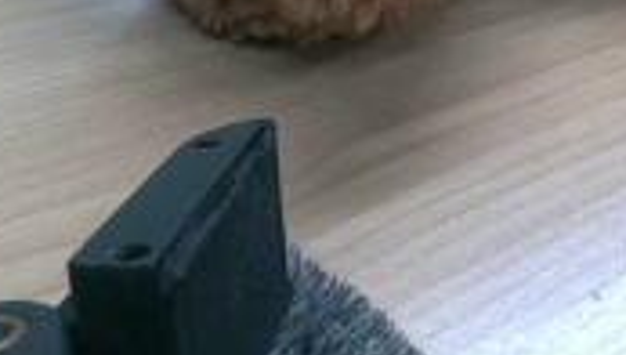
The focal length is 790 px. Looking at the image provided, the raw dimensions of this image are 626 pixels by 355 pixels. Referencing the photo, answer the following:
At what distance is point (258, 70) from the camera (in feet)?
0.831

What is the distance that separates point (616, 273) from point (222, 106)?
12.4 centimetres

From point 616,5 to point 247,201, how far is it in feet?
0.743

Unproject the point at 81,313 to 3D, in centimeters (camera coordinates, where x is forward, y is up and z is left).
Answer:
(7.9, -1.3, 2.1)

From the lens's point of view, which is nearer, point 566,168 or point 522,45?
point 566,168

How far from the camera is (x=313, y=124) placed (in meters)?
0.239

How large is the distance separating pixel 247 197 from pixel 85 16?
188 mm

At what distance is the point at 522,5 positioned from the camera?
27.7 centimetres

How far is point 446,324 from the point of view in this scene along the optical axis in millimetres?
196

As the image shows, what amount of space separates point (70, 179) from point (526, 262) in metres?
0.124

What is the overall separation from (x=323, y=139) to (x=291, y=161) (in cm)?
1.2

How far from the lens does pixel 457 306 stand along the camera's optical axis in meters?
0.199

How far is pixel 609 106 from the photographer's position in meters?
0.244

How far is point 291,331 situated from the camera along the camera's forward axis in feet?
0.577

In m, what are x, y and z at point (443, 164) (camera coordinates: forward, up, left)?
(0.229, 0.004, -0.039)

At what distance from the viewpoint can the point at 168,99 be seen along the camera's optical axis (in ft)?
0.805

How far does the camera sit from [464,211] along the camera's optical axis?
0.218m

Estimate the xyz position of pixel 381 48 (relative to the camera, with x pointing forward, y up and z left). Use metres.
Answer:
(0.260, 0.042, -0.023)

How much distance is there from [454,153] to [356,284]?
2.12 inches
